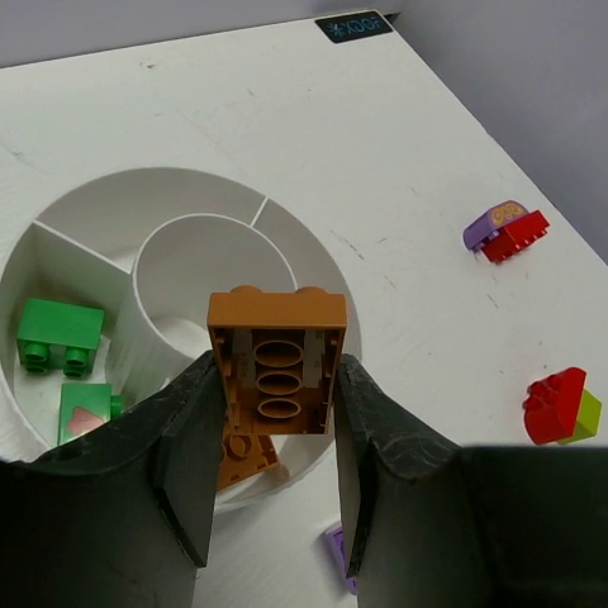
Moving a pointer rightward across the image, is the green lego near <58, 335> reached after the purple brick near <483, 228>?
no

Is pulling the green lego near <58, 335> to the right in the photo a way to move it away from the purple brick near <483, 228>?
no

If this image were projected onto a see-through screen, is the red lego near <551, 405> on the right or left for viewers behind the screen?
left

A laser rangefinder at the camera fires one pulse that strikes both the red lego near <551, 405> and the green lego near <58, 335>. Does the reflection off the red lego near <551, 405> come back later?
yes

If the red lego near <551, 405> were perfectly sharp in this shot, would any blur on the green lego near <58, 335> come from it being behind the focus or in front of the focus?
in front of the focus

